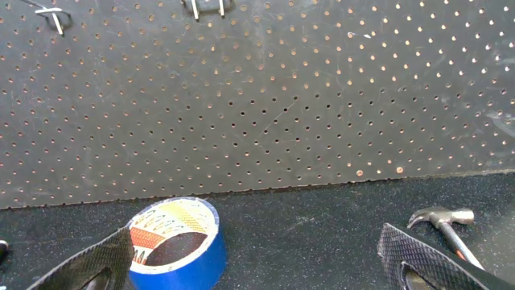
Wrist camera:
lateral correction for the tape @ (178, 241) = left
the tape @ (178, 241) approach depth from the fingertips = 13.2 cm
